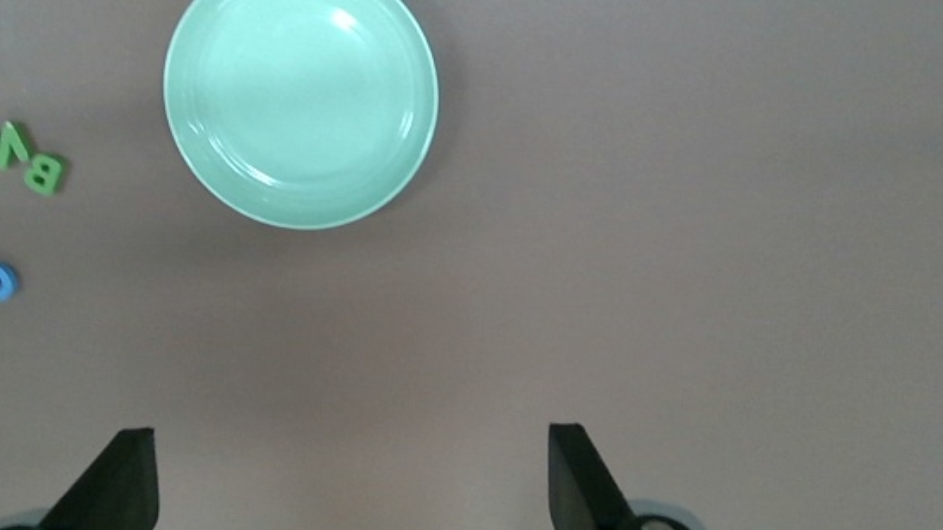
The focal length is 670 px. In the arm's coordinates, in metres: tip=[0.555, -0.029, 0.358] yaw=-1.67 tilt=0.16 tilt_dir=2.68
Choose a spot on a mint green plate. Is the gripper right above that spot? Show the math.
Mint green plate: at (302, 92)
Going straight down, the gripper lands at: (402, 154)
Gap right in the image ~ -0.075 m
Gap up in the image ~ 0.046 m
Image right, in the arm's axes = (cos(yaw), sin(yaw)) = (cos(-1.67), sin(-1.67)) = (-0.099, -0.995)
Image up, in the arm's axes = (-sin(yaw), cos(yaw)) = (0.995, -0.099)
Move = gap right * image right + gap up * image up = -0.075 * (-0.099, -0.995) + 0.046 * (0.995, -0.099) = (0.053, 0.070) m
New position = tip + move = (0.555, -0.029) + (0.053, 0.070) = (0.608, 0.041) m
Distance to move = sqrt(0.053**2 + 0.070**2) = 0.088 m
Lined up (within 0.02 m)? 0.088 >= 0.02, so no
